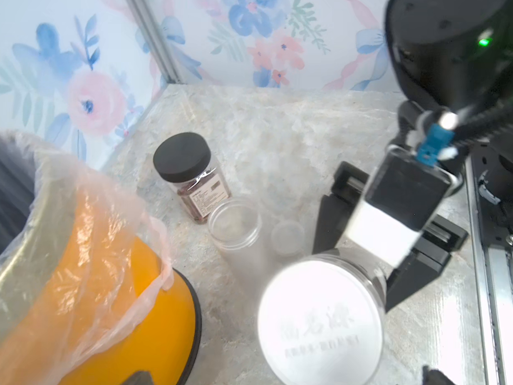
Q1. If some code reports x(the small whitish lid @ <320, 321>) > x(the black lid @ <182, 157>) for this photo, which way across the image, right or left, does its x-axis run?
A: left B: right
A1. B

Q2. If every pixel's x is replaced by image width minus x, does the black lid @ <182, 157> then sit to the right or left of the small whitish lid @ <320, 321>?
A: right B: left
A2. A

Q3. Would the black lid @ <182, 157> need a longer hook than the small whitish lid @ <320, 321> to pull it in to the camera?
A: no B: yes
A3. B

